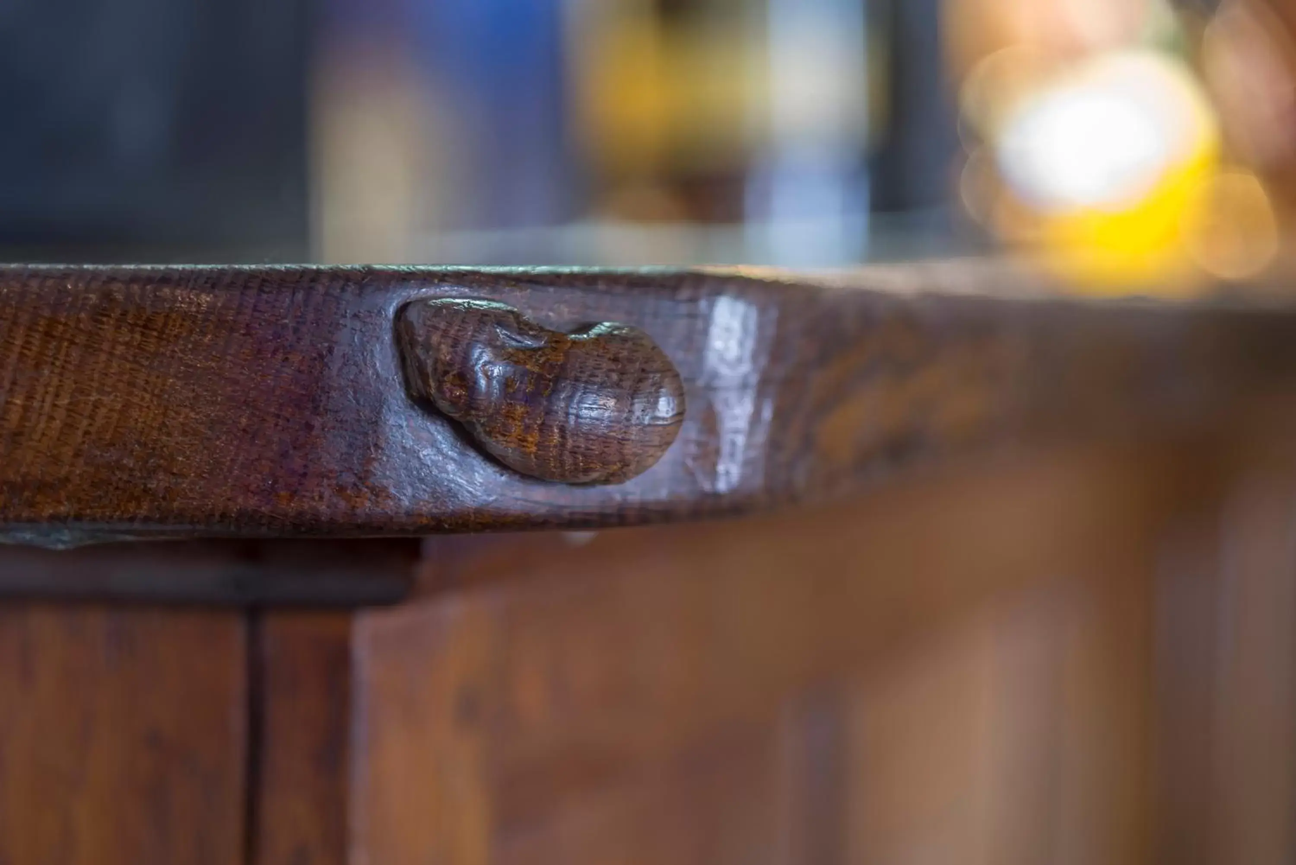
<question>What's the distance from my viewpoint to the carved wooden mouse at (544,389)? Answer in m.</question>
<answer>0.330m.</answer>
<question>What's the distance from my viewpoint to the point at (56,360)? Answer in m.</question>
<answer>0.329m.</answer>
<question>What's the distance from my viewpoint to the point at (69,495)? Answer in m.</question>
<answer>0.331m.</answer>
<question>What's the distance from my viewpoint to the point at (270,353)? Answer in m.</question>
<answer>0.329m.</answer>
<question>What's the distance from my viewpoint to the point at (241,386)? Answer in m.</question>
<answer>0.329m.</answer>
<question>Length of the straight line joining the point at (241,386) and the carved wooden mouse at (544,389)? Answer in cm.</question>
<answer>4.8cm.</answer>
